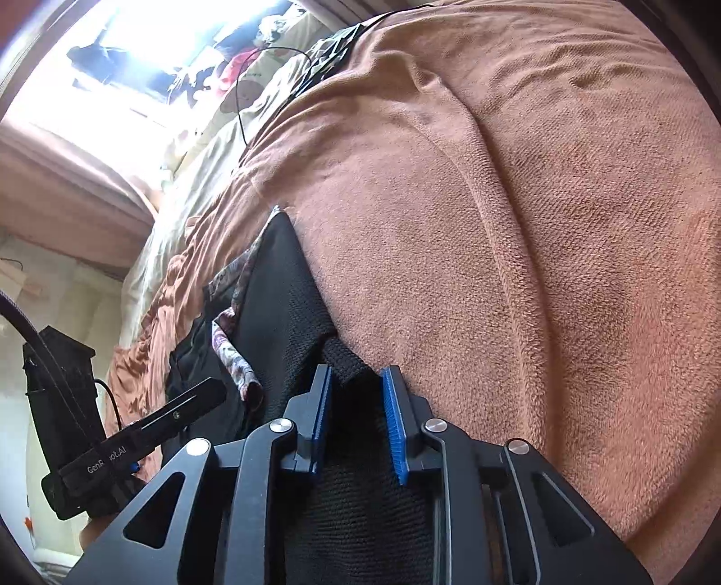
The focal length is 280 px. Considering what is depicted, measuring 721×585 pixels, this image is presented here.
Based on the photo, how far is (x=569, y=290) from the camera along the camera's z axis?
93mm

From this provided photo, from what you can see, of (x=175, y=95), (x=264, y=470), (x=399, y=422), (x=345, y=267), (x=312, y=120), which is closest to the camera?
(x=264, y=470)

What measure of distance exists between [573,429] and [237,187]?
0.419 metres

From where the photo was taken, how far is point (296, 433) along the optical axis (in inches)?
3.10

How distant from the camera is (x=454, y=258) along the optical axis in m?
0.133

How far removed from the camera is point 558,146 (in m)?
0.106

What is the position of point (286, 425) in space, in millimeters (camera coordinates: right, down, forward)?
(-22, 36, 80)

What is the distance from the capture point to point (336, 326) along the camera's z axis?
0.171 metres

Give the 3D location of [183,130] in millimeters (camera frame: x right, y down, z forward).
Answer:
(-846, -846, 982)

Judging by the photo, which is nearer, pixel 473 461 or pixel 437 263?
pixel 473 461

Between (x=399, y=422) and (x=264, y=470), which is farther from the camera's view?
(x=399, y=422)

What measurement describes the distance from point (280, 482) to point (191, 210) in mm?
905

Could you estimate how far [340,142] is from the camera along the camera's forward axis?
23.7 centimetres

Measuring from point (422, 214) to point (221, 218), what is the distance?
0.310 meters

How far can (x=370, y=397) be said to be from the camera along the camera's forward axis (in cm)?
13.4

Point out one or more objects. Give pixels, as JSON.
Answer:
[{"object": "curtain", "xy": [68, 179]}, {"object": "salmon blanket", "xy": [540, 226]}]

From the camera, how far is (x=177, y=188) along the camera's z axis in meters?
0.908

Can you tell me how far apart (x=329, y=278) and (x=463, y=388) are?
0.111 metres
